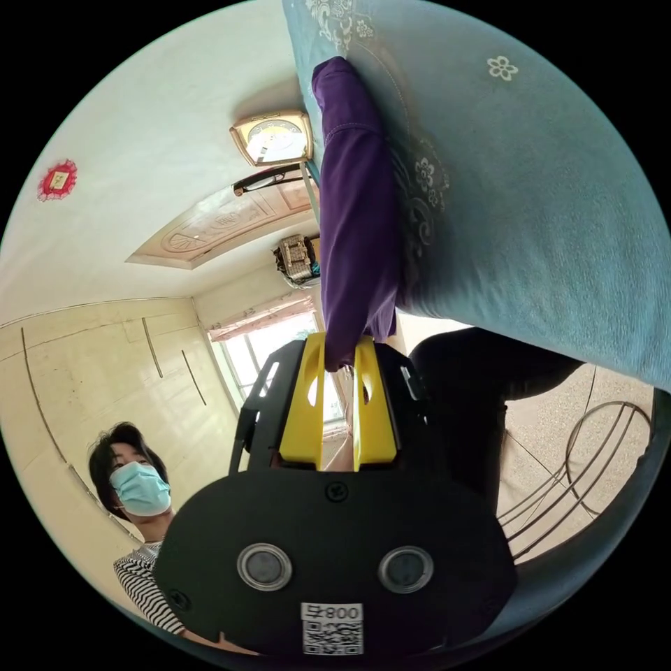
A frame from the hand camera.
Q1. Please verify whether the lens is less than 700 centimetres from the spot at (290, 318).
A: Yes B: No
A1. A

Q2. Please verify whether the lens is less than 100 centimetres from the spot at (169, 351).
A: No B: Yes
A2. A

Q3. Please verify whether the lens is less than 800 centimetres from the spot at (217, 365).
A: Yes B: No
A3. A

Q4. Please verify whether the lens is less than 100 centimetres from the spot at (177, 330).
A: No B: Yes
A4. A

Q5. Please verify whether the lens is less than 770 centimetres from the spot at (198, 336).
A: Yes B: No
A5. A

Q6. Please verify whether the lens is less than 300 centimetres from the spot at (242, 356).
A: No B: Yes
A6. A

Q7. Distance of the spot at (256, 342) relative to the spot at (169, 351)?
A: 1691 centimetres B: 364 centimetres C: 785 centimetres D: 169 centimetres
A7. D

